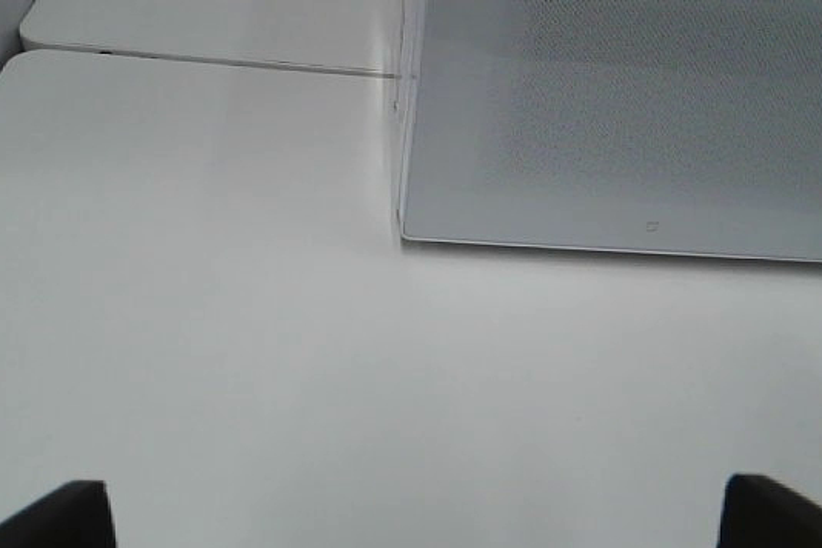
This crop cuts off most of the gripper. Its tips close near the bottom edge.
How far must the arm move sideways so the gripper is aligned with the white microwave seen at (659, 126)?
0.148m right

Could you estimate how far the white microwave is from the camera?
0.459m

Up or down from the gripper's aim in the wrist cam: how far to the white microwave?
0.027m up

